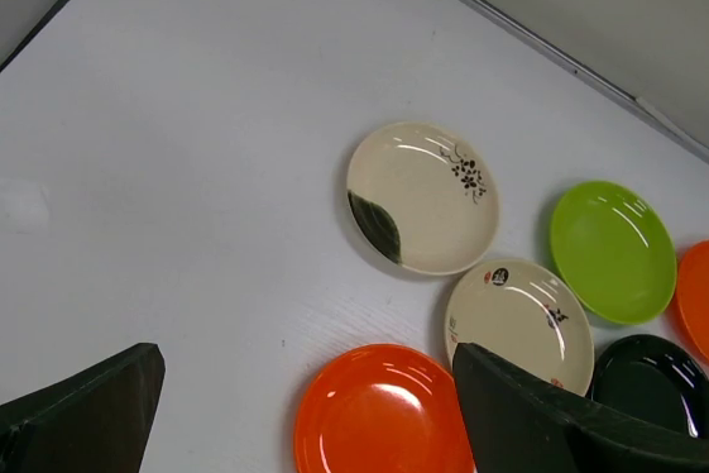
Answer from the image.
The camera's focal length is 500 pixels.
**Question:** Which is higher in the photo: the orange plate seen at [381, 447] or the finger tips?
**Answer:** In the photo, the finger tips appear higher than the orange plate seen at [381, 447].

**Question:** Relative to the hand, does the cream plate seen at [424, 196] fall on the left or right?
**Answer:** Right, as far as I can tell.

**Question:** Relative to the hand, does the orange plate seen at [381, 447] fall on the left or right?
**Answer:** Right, as far as I can tell.

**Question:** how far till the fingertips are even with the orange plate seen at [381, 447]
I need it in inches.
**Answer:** It's 2.9 in.

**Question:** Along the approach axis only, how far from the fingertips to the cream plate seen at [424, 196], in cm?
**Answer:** About 28.4 cm along the axis.

